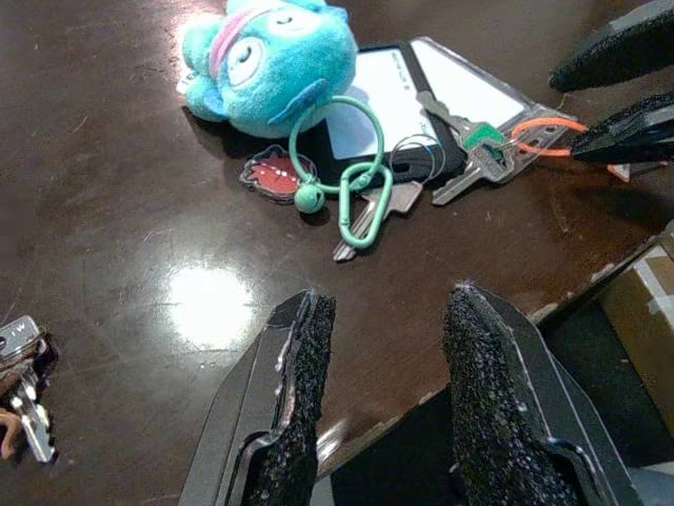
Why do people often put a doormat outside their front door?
It lets people wipe dirt and water off their shoes before coming inside.

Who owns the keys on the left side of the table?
The photo can't tell me that.

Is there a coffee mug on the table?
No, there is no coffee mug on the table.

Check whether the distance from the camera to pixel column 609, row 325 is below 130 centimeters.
Yes

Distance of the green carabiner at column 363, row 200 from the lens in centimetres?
18.6

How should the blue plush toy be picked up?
Grip its soft body gently and lift slowly, since other items may be attached to it.

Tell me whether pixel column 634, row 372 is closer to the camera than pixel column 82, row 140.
No

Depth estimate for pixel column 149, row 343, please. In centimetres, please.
15.1

